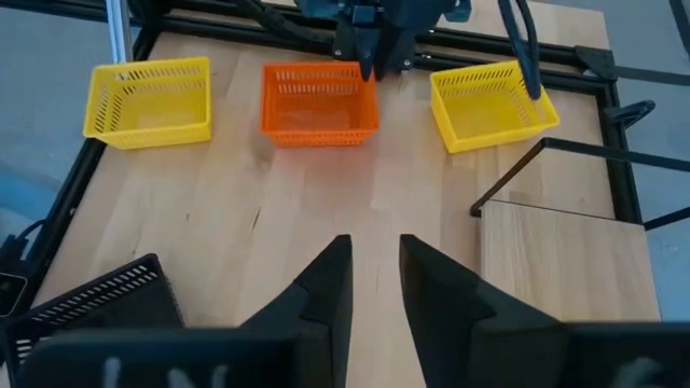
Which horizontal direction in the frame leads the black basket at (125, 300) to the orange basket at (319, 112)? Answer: right
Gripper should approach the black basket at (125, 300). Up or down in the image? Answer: down
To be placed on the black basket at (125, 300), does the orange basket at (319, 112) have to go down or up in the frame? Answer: down
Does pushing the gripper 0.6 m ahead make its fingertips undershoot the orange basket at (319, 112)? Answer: no
